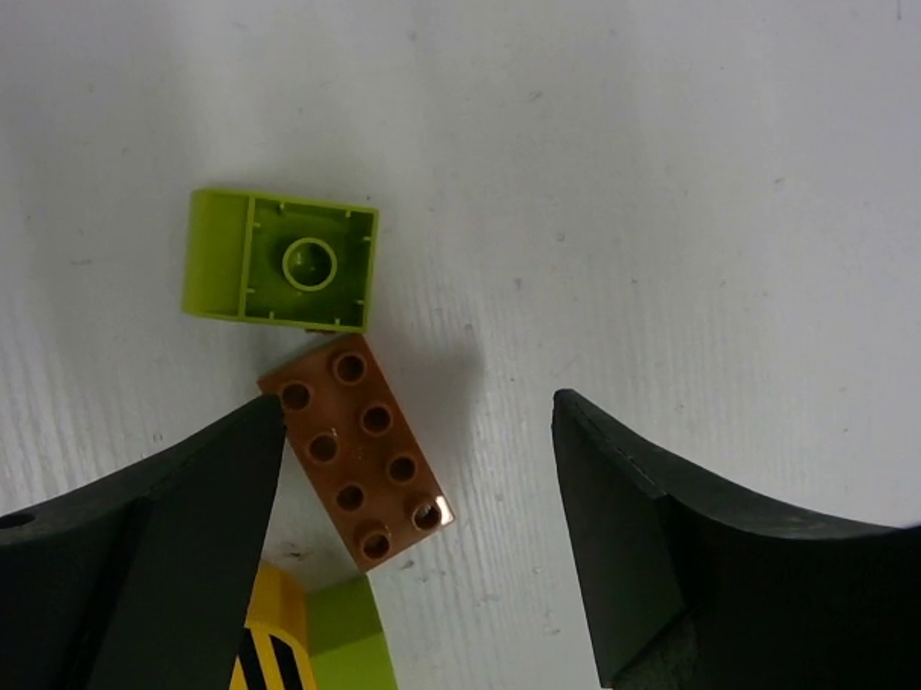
Q: Estimate the distance between the fingertips and the brown eight-stud plate @ (357,452). Answer in cm.
A: ~2.8 cm.
Q: sideways move needed to align with the upturned lime brick @ (284,255)? Answer in cm.
A: 3.2 cm to the left.
Q: Please report the left/right offset of the yellow black-striped brick @ (267,646) from the gripper. Answer in cm.
A: 3.6 cm to the left.
Q: Give the along-axis distance from the fingertip plane to the upturned lime brick @ (284,255). Answer in cm.
A: ~2.8 cm.
